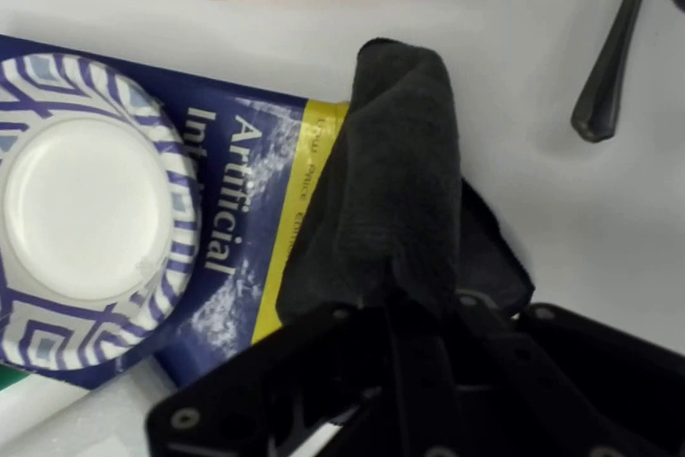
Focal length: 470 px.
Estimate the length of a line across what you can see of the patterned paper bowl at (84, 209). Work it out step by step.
True span ≈ 14.8 cm
Edge pixels: (56, 54), (56, 369)
Span in the image = 369 − 54 = 315 px
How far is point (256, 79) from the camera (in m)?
0.280
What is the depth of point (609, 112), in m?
0.246
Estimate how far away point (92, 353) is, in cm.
22.0
